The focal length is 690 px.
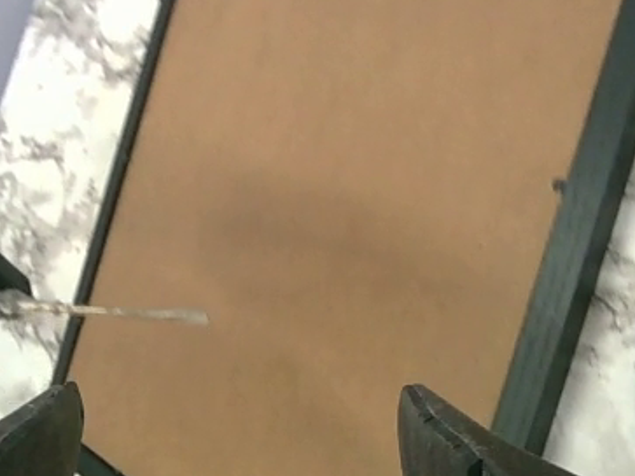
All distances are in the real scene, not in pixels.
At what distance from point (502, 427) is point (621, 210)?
0.087 metres

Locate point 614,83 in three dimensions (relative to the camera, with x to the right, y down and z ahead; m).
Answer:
(0.104, -0.053, 0.254)

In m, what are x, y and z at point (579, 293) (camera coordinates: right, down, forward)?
(0.090, 0.020, 0.242)

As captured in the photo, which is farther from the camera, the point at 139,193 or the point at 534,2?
the point at 139,193

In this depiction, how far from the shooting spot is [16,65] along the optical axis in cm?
68.7

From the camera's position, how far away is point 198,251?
1.285ft

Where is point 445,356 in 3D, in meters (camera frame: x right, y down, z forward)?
(0.050, 0.047, 0.270)

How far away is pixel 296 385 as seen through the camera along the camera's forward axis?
1.041 ft

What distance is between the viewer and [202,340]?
1.217 feet

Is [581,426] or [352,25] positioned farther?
[352,25]

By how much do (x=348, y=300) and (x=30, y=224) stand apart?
377mm

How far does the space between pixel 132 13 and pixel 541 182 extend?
0.390 meters

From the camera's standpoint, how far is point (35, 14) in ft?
2.245

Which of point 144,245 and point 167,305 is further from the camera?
point 144,245

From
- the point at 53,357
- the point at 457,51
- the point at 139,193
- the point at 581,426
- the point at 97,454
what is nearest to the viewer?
the point at 581,426

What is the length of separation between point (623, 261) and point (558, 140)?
0.165 feet

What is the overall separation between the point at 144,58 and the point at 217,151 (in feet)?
0.409

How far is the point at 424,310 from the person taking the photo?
282 millimetres

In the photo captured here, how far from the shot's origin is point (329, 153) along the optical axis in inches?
13.46

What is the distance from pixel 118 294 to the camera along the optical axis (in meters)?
0.437

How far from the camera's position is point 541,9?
0.930 ft

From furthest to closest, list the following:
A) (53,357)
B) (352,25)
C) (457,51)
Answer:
1. (53,357)
2. (352,25)
3. (457,51)

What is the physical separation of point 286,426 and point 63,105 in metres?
0.396
